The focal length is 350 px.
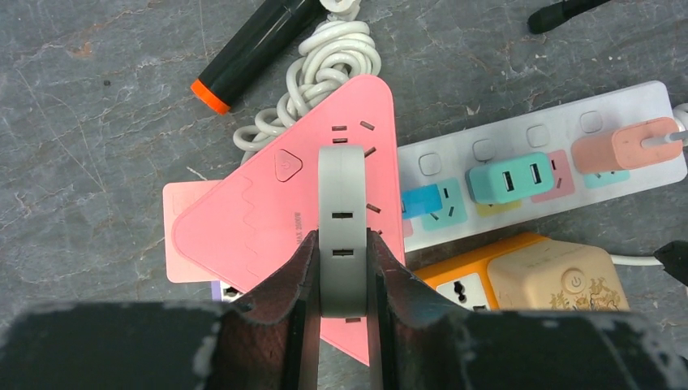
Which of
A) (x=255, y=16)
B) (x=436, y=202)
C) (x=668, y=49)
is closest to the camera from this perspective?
(x=436, y=202)

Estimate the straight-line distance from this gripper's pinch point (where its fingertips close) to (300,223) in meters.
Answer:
0.035

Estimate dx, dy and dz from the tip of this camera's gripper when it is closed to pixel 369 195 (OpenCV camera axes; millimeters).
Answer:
(12, -19, 27)

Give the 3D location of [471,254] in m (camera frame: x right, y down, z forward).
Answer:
(0.097, 0.046, 0.279)

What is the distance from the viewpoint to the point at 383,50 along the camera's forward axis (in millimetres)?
292

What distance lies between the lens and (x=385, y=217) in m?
0.176

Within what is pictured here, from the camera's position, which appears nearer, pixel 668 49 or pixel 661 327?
pixel 661 327

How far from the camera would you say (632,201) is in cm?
29.1

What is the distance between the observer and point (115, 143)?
0.296 meters

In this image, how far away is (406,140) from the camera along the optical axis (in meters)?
0.293

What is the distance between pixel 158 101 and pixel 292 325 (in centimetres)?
28.7

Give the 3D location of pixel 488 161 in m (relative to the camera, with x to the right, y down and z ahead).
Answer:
(0.103, -0.026, 0.262)

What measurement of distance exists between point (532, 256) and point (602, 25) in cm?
21.1

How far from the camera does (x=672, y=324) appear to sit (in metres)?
0.291

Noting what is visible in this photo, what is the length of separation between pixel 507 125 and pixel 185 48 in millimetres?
269

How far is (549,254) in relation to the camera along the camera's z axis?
0.220 m

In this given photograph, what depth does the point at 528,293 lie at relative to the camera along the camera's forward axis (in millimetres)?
204

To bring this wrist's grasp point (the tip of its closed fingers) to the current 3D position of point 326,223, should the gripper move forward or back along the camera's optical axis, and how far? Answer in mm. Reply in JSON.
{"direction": "back", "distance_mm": 30}

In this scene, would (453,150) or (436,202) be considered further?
(453,150)

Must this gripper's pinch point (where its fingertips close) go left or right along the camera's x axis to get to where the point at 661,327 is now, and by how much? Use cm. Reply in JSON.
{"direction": "right", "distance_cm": 3.1}

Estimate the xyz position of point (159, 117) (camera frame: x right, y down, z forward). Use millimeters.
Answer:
(-161, -67, 295)

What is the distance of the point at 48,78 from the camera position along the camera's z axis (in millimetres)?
296

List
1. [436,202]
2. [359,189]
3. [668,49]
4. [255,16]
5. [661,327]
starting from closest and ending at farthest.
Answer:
1. [661,327]
2. [359,189]
3. [436,202]
4. [255,16]
5. [668,49]

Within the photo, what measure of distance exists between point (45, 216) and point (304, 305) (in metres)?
0.327

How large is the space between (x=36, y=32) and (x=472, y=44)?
36.8 centimetres

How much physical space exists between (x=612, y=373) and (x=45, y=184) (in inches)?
15.39
